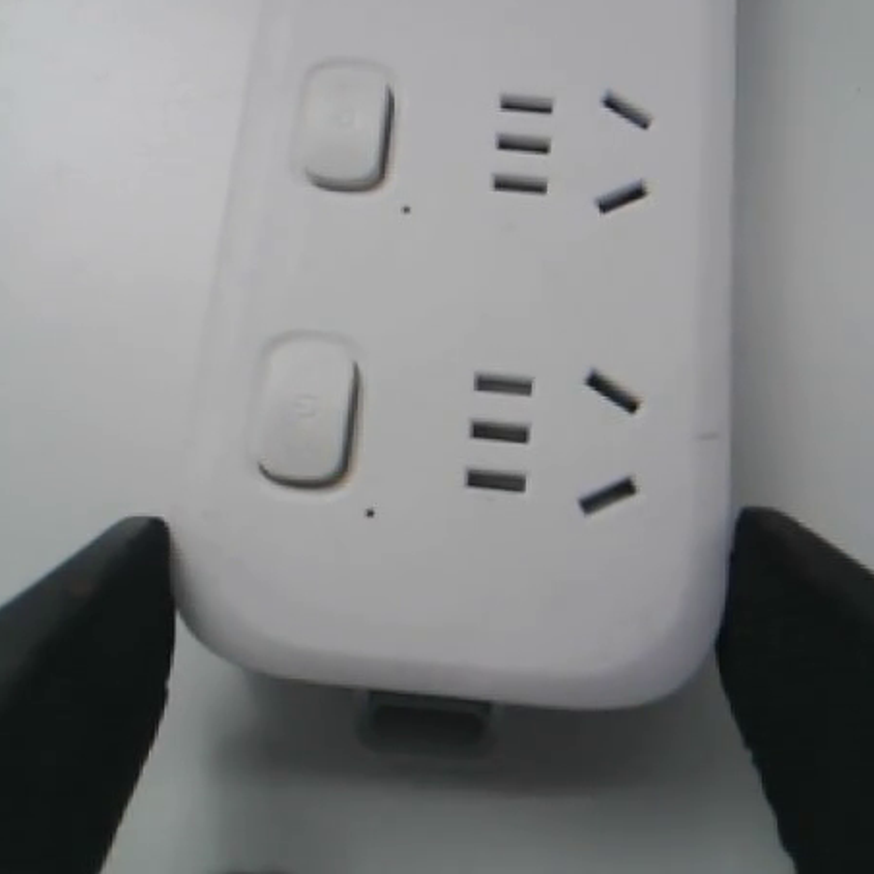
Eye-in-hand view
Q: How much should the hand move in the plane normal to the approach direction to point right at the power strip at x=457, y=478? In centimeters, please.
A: Right 0.0 cm, up 2.4 cm.
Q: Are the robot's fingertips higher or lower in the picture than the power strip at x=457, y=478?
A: Lower.
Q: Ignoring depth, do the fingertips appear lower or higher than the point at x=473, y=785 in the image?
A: Higher.
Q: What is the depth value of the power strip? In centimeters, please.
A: ~10.3 cm.
